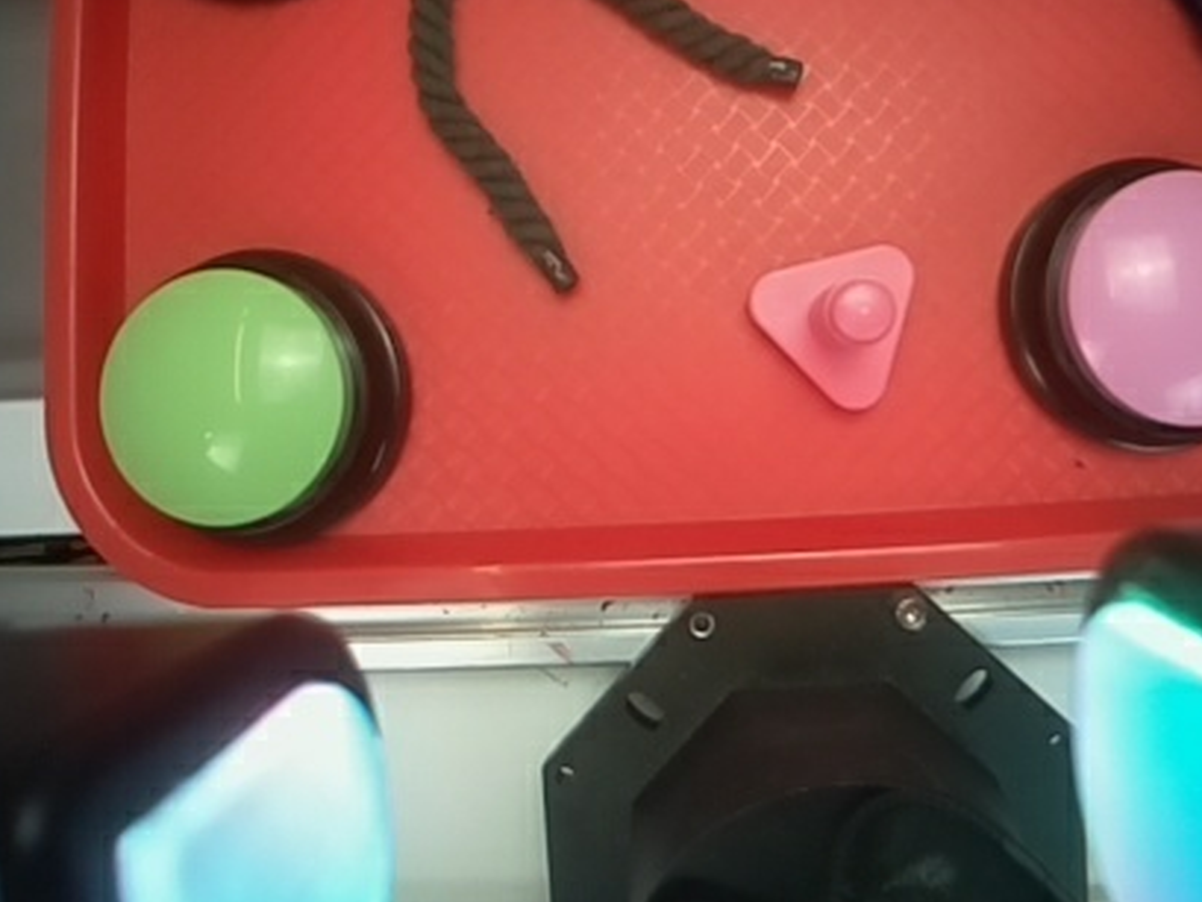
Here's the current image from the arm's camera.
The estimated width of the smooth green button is 66 mm.
